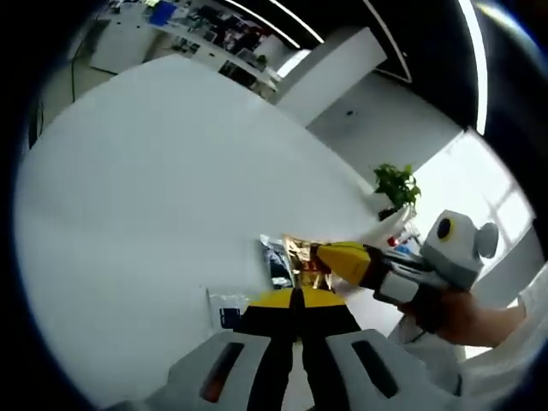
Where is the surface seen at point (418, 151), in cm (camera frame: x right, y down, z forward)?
(185.1, -87.1, 206.3)

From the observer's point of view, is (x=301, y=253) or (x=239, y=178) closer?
(x=301, y=253)

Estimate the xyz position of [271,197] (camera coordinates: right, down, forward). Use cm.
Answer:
(-3.6, -2.6, 34.2)

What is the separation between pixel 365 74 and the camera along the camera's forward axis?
2091 millimetres

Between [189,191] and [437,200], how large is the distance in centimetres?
262.3

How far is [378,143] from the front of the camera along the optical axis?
8.123 ft

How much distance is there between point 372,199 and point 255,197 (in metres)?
0.905

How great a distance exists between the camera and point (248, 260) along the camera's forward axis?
8.52 inches

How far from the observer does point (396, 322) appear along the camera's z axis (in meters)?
0.389

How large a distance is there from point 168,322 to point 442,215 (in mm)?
287

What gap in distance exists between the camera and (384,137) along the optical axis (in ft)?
7.926

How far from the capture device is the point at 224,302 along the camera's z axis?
0.524 ft

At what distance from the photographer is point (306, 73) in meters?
2.029

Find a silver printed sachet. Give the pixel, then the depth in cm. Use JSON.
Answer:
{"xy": [276, 259], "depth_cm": 24.5}

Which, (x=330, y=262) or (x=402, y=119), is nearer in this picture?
(x=330, y=262)

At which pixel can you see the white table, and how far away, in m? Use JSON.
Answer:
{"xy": [171, 187], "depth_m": 0.192}

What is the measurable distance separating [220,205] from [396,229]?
0.866 ft

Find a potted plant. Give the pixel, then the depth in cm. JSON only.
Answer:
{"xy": [395, 184], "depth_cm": 95.3}

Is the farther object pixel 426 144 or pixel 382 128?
pixel 382 128

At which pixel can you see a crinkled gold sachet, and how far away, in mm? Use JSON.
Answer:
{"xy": [301, 255], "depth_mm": 150}

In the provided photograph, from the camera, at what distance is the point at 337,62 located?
74.47 inches
